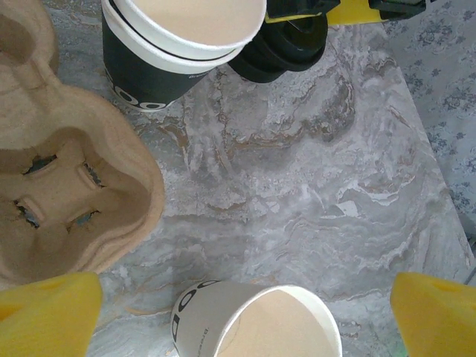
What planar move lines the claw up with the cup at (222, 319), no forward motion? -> Left by 12 mm, down by 62 mm
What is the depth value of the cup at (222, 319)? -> 154 mm
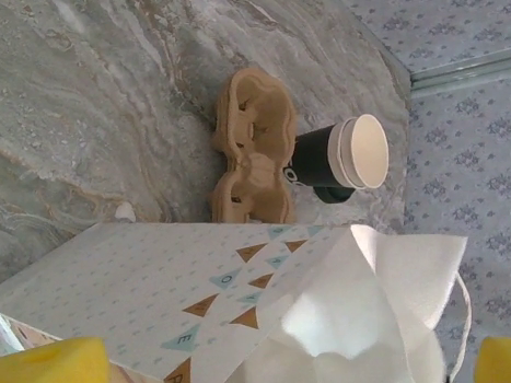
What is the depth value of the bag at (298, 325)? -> 161 mm
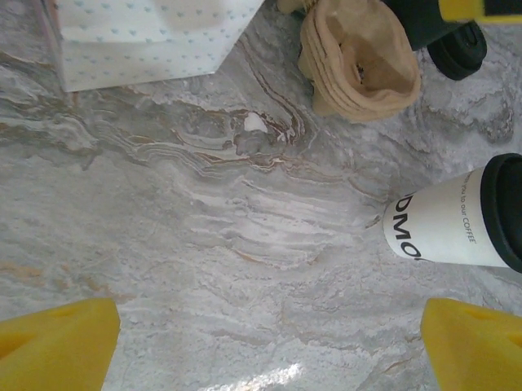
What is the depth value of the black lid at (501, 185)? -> 220 mm
